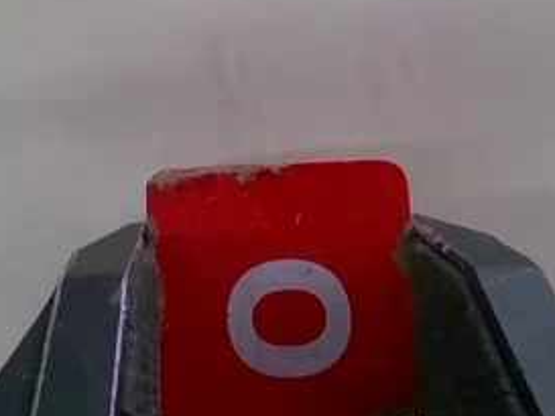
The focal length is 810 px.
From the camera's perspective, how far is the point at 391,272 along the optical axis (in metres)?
0.097

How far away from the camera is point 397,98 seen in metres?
0.116

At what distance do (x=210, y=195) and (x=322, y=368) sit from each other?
0.081 feet

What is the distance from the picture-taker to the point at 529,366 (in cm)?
6.8

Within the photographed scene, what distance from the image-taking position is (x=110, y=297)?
7.5 centimetres

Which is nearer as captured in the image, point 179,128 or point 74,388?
point 74,388

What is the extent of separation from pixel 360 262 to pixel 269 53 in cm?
3.7

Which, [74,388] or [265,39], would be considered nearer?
[74,388]

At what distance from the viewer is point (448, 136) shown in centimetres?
11.5

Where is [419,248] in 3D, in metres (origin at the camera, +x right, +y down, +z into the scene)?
(0.016, 0.004, 0.091)

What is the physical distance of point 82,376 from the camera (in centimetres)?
6.7

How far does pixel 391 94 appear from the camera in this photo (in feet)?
0.382

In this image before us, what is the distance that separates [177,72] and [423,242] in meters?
0.045

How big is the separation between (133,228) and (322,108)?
3.6 centimetres

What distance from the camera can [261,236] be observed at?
0.097 m

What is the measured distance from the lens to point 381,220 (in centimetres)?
9.7

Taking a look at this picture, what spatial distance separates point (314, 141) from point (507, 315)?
4.9cm

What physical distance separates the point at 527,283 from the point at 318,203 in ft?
0.096

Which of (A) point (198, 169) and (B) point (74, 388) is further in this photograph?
(A) point (198, 169)

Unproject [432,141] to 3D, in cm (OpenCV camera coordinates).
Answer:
(2.2, -1.0, 11.5)

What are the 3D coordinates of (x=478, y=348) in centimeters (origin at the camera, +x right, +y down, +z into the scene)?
(1.8, 1.2, 7.2)
